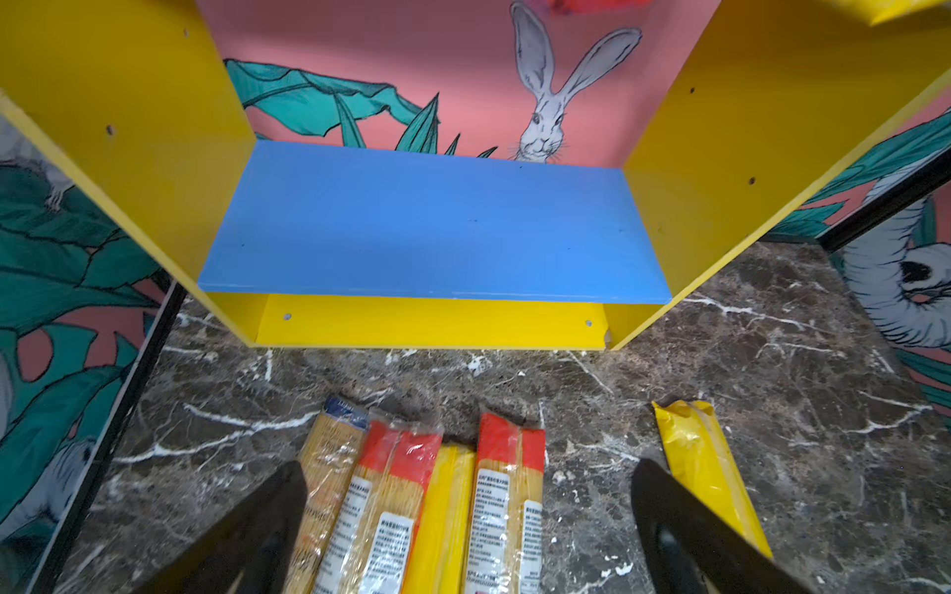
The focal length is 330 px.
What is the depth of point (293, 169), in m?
0.399
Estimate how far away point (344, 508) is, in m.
0.322
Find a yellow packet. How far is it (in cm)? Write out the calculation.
Location: (434, 570)
Endpoints: (421, 516), (467, 528)
Size in the image = √((467 - 421)² + (528 - 516)²) = 48 px
Real size ≈ 4.7 cm
Distance = focal length × real size / size in the image = 330 × 4.7 / 48 = 32.3 cm
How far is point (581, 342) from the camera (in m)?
0.481
